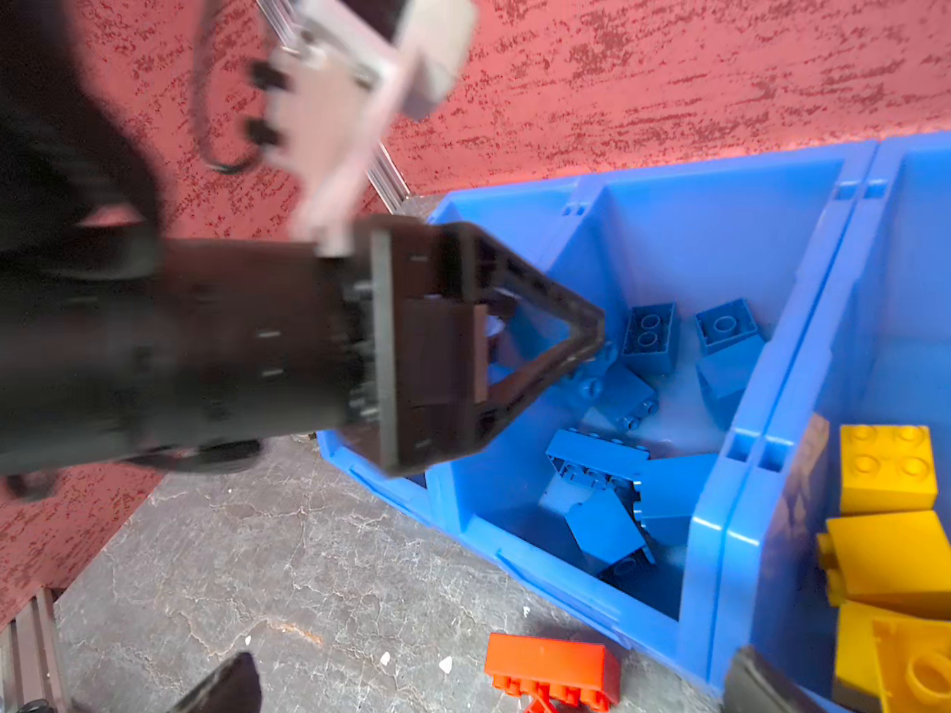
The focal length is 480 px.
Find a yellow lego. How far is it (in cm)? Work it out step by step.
Location: (885, 453)
Edge pixels: (889, 426), (889, 511)
Span in pixels = 511 - 426 = 85 px
Physical span ≈ 3.6 cm
Depth = focal length · physical span / span in pixels = 480 · 3.6 / 85 = 20.3 cm
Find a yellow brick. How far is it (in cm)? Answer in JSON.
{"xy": [889, 562], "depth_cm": 19.5}
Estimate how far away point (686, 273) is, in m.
0.326
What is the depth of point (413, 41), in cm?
13.8
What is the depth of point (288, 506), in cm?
46.2
